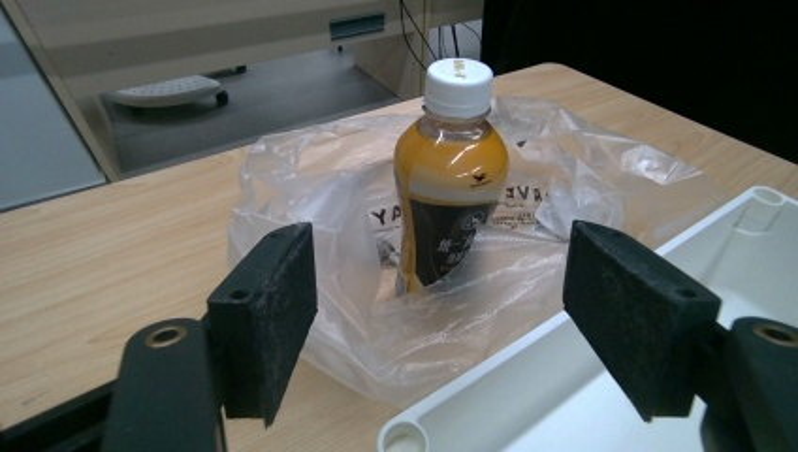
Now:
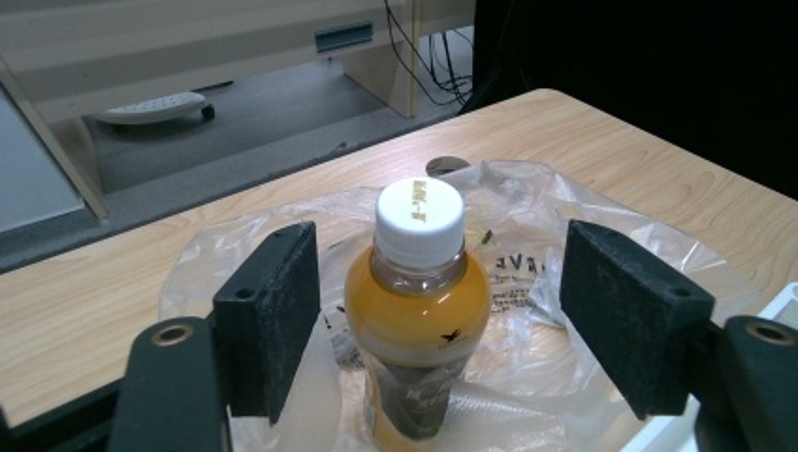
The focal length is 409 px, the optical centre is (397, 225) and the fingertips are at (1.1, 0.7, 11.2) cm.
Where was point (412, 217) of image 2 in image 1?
[455, 76]
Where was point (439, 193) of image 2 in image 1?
[473, 65]
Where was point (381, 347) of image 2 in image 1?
[423, 189]
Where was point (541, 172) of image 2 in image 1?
[547, 107]
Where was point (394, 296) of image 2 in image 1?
[436, 145]
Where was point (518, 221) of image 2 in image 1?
[526, 158]
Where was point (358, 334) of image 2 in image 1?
[406, 187]
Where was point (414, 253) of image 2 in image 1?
[456, 103]
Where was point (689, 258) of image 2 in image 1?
[671, 173]
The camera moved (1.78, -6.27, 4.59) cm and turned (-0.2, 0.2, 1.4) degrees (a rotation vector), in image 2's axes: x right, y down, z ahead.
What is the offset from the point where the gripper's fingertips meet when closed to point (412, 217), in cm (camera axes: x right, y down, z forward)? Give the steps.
Match in image 1: (455, 76)
Lens distortion: small
Corrected for the turn = (455, 76) rotated by (0.2, -0.2, -1.4) degrees = (450, 73)
Parallax in y = 73 - 217 = -144 px
Pixels from centre = 73 - 225 = -152 px
Depth = (focal length * move down - pixels from centre * move ahead) / parallax = (409 * (-6.27) - (-152) * 4.59) / (-144) = (-2564.43 - (-697.68)) / (-144) = -1866.75 / (-144) = 13.0 cm
Right of the camera = (x - centre x) * depth / focal length = (412 - 397) * 13.0 / 409 = 0.5 cm
Down from the camera = (y - centre y) * depth / focal length = (217 - 225) * 13.0 / 409 = -0.3 cm
From the fingertips = (right, down, depth) - fingertips = (0.5, -0.3, 13.0) - (1.1, 0.7, 11.2) = (-0.6, -1.0, 1.8) cm
Between the fingers? no
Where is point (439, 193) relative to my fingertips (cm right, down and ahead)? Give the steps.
Match in image 1: (473, 65)
Lens distortion: small
Corrected for the turn = (473, 65) rotated by (0.2, -0.2, -1.4) degrees = (468, 62)
Parallax in y = 62 - 193 = -131 px
Pixels from centre = 62 - 225 = -163 px
Depth = (focal length * move down - pixels from centre * move ahead) / parallax = (409 * (-6.27) - (-163) * 4.59) / (-131) = (-2564.43 - (-748.17)) / (-131) = -1816.26 / (-131) = 13.9 cm
Right of the camera = (x - centre x) * depth / focal length = (439 - 397) * 13.9 / 409 = 1.4 cm
Down from the camera = (y - centre y) * depth / focal length = (193 - 225) * 13.9 / 409 = -1.1 cm
From the fingertips = (right, down, depth) - fingertips = (1.4, -1.1, 13.9) - (1.1, 0.7, 11.2) = (0.3, -1.8, 2.7) cm
Between the fingers? no
